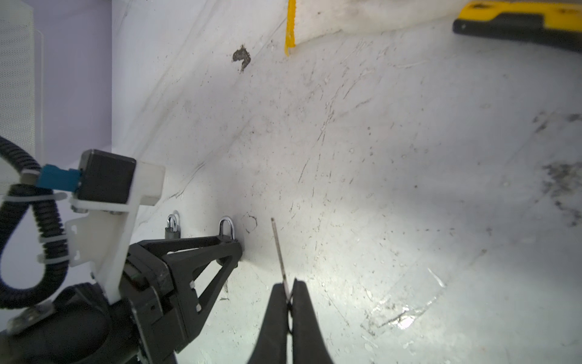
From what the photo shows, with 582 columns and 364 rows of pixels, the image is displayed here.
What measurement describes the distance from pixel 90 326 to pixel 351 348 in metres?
0.176

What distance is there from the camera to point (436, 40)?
121mm

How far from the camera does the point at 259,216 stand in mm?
210

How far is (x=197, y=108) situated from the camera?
28.0 centimetres

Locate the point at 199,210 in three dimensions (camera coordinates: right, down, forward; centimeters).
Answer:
(-12.0, 4.3, 27.9)

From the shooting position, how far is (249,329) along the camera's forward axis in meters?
0.221

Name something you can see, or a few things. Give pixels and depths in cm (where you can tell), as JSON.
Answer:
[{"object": "padlock", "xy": [226, 227], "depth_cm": 24.2}, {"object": "key", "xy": [279, 249]}]

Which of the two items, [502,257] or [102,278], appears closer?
[502,257]

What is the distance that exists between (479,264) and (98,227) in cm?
23.4

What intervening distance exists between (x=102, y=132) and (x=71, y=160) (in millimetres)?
95

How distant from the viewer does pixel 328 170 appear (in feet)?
0.537

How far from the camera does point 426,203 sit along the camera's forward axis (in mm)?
125

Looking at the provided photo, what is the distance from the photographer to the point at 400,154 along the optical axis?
5.23 inches

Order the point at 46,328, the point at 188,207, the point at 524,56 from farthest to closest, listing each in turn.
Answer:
the point at 188,207
the point at 46,328
the point at 524,56

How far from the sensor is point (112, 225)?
14.2cm

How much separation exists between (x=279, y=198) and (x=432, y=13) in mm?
161

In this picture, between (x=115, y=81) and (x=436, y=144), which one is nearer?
(x=436, y=144)

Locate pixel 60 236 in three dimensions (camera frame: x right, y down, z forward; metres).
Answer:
(-0.139, 0.035, 0.125)
